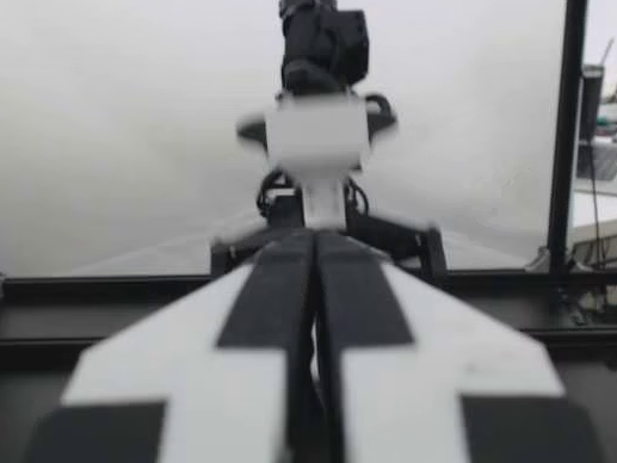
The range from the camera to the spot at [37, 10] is 878 millimetres.
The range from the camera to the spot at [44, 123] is 924 millimetres.
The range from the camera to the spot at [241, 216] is 988 millimetres.
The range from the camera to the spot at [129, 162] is 952 millimetres.
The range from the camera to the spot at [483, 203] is 964 millimetres.
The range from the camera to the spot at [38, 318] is 880 millimetres.
